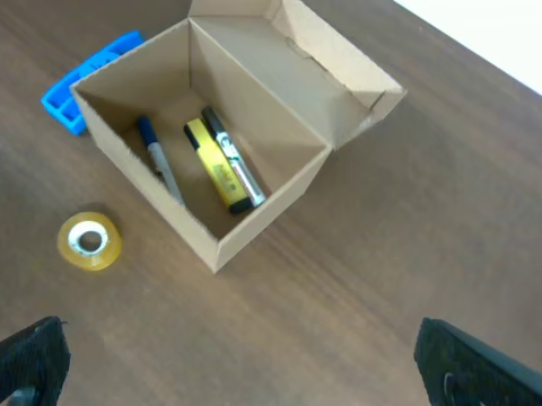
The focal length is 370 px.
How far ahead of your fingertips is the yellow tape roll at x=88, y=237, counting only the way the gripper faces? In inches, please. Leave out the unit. 9.8
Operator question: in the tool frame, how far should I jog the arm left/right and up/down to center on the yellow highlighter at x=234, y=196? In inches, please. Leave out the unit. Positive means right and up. (-0.5, -3.4)
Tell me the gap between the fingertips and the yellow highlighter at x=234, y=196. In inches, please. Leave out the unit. 11.7
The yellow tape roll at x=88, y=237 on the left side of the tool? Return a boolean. True
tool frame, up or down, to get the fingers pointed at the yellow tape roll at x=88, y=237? down
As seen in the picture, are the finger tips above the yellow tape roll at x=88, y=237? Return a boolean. False
